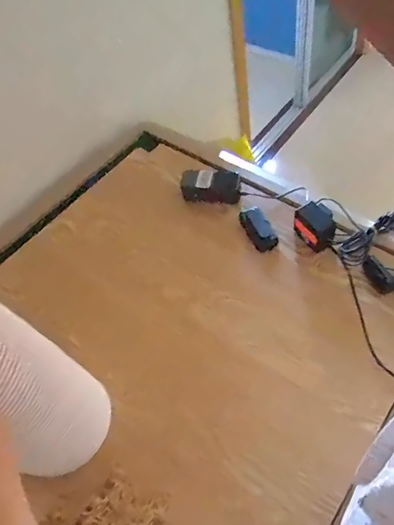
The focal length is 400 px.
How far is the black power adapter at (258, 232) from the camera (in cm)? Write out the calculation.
Edges: (246, 209), (271, 250)
Physical size ≈ 10.2 cm
Size in pixels = √((271 - 246)² + (250 - 209)²) = 48 px
Depth = focal length × physical size / size in pixels = 400 × 10.2 / 48 = 85.0 cm
